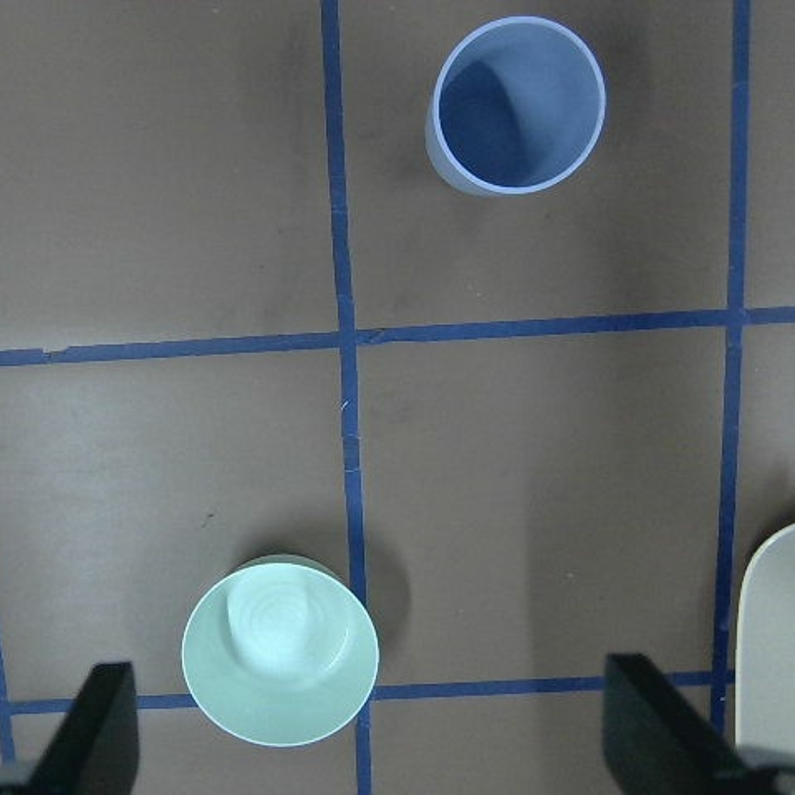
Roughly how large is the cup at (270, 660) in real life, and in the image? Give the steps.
Real size ≈ 11.7 cm
Opposite edges: (200, 707), (359, 602)
Apparent size = √((359 − 200)² + (707 − 602)²) = 191 px
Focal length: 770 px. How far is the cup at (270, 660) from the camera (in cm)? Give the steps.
Distance from the camera = focal length × real size ÷ apparent size = 770 × 11.7 ÷ 191 = 47.2 cm
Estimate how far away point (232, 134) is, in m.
0.455
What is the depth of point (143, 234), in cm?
46.7
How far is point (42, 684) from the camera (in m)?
0.521
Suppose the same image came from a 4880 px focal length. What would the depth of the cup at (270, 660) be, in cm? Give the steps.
Distance from the camera = focal length × real size ÷ apparent size = 4880 × 11.7 ÷ 191 = 298.9 cm
